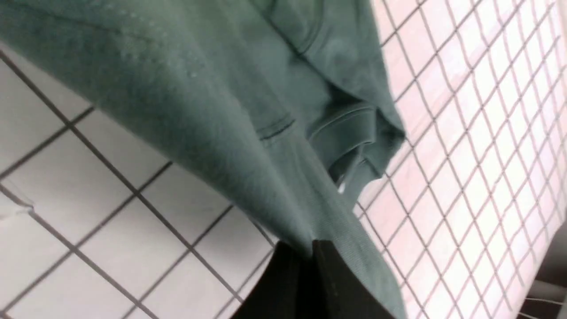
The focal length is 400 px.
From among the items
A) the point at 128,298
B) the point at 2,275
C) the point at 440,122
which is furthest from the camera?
the point at 440,122

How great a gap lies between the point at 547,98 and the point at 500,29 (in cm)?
17.8

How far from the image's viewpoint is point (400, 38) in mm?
347

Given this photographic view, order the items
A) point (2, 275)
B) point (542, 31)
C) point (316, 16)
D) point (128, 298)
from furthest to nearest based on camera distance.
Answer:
point (542, 31) > point (316, 16) > point (128, 298) > point (2, 275)

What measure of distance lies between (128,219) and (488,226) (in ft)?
1.39

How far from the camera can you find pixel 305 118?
0.905 feet

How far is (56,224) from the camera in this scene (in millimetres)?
189

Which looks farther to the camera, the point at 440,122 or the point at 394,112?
the point at 440,122

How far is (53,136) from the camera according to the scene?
0.18 metres

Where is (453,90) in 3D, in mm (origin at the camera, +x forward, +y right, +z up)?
(409, 164, 78)

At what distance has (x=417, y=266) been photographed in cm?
38.8

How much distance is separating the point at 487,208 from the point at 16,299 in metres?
0.46

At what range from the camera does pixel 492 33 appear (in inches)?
18.02

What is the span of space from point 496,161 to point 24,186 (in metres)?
0.48

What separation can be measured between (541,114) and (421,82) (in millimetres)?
303

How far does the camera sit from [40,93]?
179 millimetres

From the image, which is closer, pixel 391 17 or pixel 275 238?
pixel 275 238

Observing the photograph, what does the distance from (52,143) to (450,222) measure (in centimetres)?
37.1

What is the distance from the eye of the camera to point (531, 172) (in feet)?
1.83

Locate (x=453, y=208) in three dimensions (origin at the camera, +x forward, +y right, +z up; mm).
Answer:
(426, 171, -44)

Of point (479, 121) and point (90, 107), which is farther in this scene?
point (479, 121)

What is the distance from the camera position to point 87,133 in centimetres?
19.3

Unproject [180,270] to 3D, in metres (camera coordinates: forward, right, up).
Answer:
(0.230, -0.064, -0.059)
